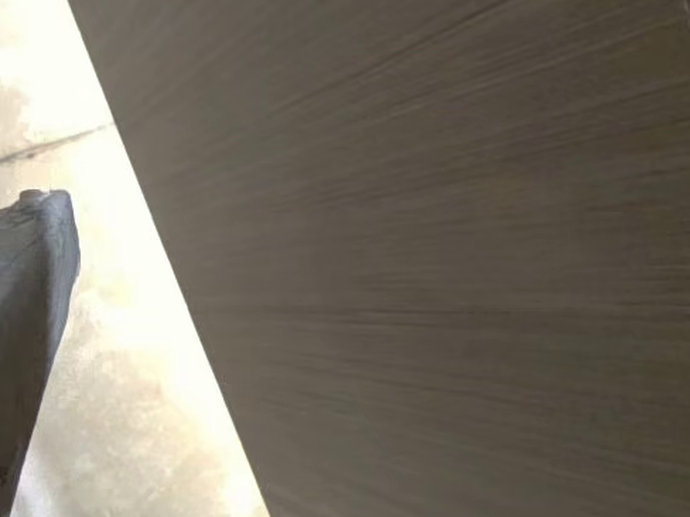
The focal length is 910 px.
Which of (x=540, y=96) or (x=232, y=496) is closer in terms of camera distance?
(x=540, y=96)

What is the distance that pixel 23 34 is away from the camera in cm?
50.4

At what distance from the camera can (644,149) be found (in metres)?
0.121

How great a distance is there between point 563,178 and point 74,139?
412mm

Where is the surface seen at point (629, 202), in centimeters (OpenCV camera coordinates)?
(3.9, -0.8, 12.5)

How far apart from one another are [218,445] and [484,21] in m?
0.415

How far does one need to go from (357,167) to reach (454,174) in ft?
0.097

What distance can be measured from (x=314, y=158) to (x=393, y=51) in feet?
0.136

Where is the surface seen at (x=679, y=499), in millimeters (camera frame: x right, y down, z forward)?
(51, 37, 138)

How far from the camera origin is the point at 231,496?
1.688 feet

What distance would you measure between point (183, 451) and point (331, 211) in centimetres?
34.1

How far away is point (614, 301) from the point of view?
5.27 inches

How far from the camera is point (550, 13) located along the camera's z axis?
12.5 cm

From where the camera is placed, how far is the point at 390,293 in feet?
0.615

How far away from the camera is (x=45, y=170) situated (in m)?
0.493

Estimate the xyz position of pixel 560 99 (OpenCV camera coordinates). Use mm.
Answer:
(30, -22, 129)

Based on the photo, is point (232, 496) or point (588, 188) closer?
point (588, 188)

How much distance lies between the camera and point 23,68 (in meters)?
0.503

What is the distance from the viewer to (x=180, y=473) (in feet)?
1.644

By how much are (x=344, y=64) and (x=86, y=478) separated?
0.366 meters
